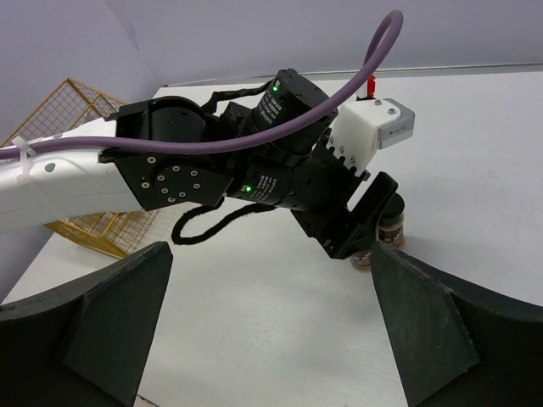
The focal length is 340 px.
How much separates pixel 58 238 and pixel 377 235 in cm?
69.9

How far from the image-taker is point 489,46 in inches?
24.76

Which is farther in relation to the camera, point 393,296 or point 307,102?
point 307,102

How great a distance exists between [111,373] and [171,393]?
0.440m

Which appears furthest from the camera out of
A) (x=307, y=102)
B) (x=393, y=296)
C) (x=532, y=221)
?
(x=532, y=221)

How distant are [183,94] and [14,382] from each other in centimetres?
95.6

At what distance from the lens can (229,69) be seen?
2.997ft

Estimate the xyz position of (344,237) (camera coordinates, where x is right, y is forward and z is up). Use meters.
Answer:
(0.082, 0.360, -0.038)

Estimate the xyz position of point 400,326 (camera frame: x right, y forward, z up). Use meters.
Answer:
(0.045, 0.114, -0.043)

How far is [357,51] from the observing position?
2.415ft

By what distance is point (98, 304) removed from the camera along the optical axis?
90 millimetres

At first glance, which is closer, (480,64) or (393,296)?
(393,296)

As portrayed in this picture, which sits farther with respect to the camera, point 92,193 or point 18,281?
point 18,281

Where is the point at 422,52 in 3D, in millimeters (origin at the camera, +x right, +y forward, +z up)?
(319, 686, 310)

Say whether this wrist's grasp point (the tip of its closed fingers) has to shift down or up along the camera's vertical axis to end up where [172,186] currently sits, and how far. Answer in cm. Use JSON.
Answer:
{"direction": "up", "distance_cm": 3.2}

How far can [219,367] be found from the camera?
46.6 centimetres

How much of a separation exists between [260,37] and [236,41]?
0.071 m

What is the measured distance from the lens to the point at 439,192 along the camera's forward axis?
50.7 cm

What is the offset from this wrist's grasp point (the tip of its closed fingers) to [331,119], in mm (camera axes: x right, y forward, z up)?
(47, 99, 82)

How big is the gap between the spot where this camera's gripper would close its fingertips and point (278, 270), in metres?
0.383

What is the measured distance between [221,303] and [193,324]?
5.3cm

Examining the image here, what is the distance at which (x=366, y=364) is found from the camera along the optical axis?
409mm

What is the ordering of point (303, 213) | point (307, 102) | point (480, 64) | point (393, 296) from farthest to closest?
point (480, 64)
point (303, 213)
point (307, 102)
point (393, 296)

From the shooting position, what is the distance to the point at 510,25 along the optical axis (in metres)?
0.587

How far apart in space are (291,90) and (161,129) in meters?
0.096

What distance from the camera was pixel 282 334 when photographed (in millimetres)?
464

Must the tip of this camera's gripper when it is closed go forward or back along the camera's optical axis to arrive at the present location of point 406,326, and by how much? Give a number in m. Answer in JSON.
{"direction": "back", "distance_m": 0.040}
